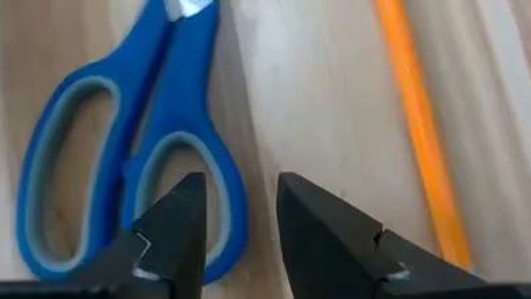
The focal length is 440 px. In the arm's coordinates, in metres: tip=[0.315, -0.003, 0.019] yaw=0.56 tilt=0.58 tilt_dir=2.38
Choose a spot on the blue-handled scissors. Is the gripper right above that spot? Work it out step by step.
Blue-handled scissors: pixel (153, 126)
Where the gripper would land: (256, 198)
Offset right in the image ≈ -0.031 m
Offset up in the image ≈ 0.023 m
Image right, in the arm's axes = (cos(yaw), sin(yaw)) = (cos(0.56), sin(0.56)) = (0.847, 0.531)
Image up, in the arm's axes = (-sin(yaw), cos(yaw)) = (-0.531, 0.847)
Move = offset right * image right + offset up * image up = -0.031 * (0.847, 0.531) + 0.023 * (-0.531, 0.847) = (-0.038, 0.003) m
New position = tip + move = (0.315, -0.003) + (-0.038, 0.003) = (0.277, 0.000) m
Distance to move = sqrt((-0.038)^2 + 0.003^2) = 0.038 m
Lined up (within 0.02 m)? 0.038 >= 0.02, so no
